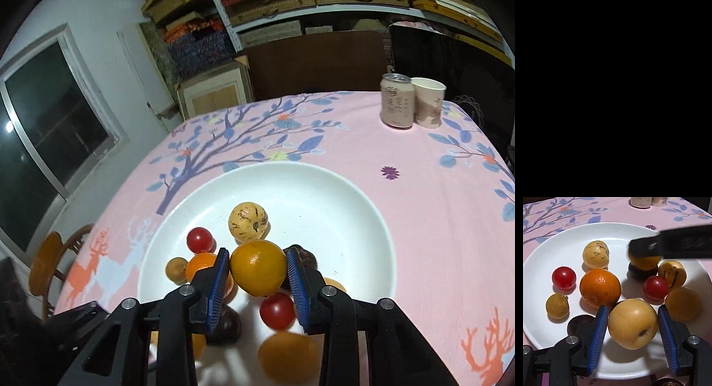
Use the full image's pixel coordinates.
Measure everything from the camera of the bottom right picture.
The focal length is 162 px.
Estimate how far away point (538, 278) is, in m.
0.193
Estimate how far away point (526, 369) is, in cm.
5.1
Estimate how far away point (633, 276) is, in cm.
22.8
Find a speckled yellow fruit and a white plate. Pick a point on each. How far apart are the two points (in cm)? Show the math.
Speckled yellow fruit: pixel (595, 254), depth ≈ 20.9 cm
White plate: pixel (537, 265), depth ≈ 20.1 cm
Offset in the image plane ≈ 8.7 cm
Depth offset = 20.9 - 20.1 = 0.8 cm
Straight-line distance = √(offset in the image plane² + depth offset²) = √(8.7² + 0.8²) = 8.7 cm
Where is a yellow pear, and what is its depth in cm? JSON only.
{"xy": [633, 322], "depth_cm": 11.1}
